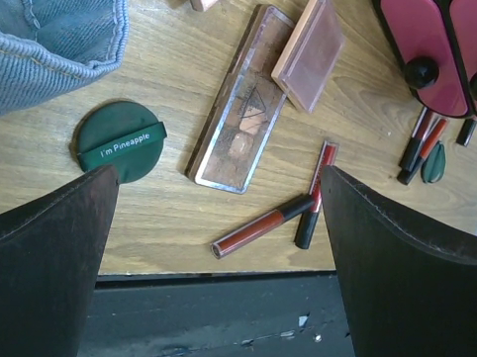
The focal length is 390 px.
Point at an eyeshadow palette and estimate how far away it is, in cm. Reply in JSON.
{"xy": [247, 105], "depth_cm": 26.8}
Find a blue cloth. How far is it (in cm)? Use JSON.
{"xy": [21, 19], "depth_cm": 14.5}
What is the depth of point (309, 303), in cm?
41.7
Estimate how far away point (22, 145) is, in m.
0.196
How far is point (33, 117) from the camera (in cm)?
19.6
